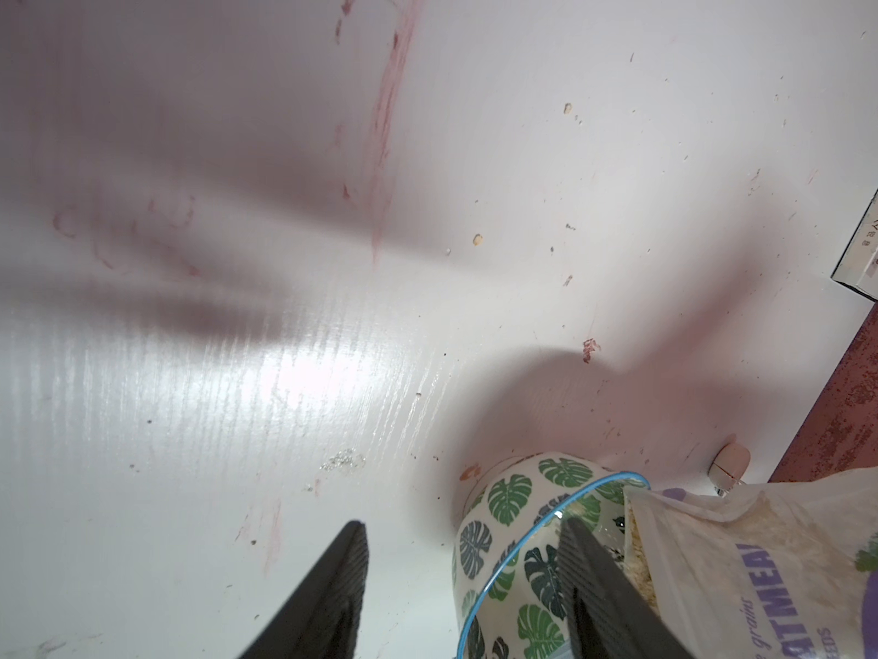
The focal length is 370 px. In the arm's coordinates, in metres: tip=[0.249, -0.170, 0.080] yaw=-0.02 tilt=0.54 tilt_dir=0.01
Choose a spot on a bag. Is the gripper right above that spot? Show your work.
Bag: pixel (846, 566)
Where the gripper would land: (375, 392)
Gap right in the image ≈ 0.154 m
Gap up in the image ≈ -0.064 m
Image right, in the arm's axes = (cos(yaw), sin(yaw)) = (cos(-0.02), sin(-0.02)) = (1.000, -0.020)
Image up, in the arm's axes = (-sin(yaw), cos(yaw)) = (0.020, 1.000)
Move = gap right · image right + gap up · image up = 0.154 · (1.000, -0.020) + (-0.064) · (0.020, 1.000) = (0.153, -0.067) m
Target = tip + move = (0.249, -0.170) + (0.153, -0.067) = (0.402, -0.237) m
Length of the move = √(0.153² + (-0.067)²) = 0.167 m
Lined up (within 0.02 m)? 0.167 ≥ 0.02, so no
